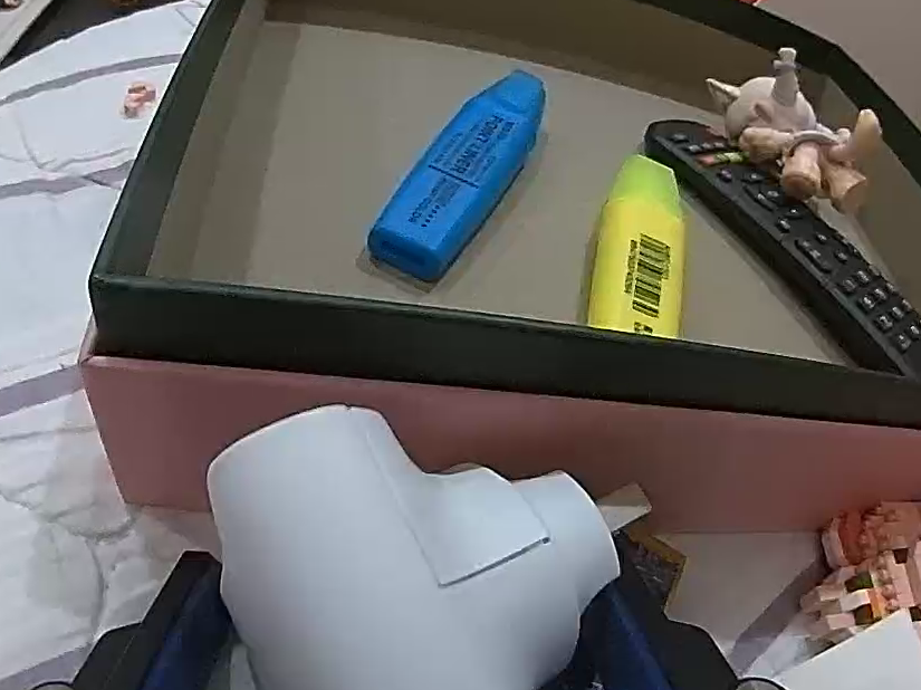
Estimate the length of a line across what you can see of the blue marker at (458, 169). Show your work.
True size ~ 2.5 cm
Opposite edges: (427, 146), (498, 200)
Apparent size = sqrt((498 - 427)**2 + (200 - 146)**2) = 89 px
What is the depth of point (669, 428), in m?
0.110
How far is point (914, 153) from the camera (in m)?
0.224
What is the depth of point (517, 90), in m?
0.211
